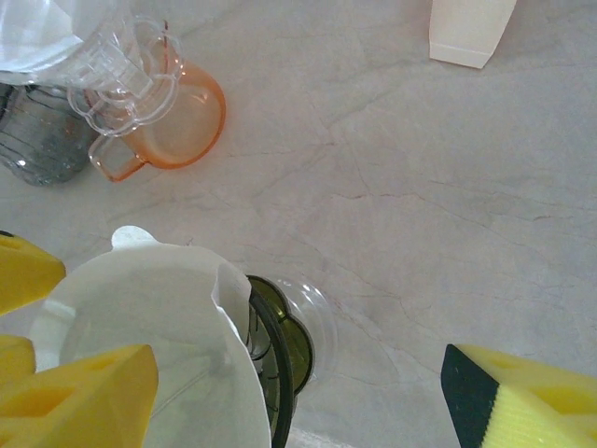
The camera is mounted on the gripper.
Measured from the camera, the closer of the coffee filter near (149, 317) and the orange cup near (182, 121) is the coffee filter.
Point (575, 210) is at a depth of 10.8in.
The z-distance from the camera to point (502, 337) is 10.6in.
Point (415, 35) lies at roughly 13.0in from the camera.
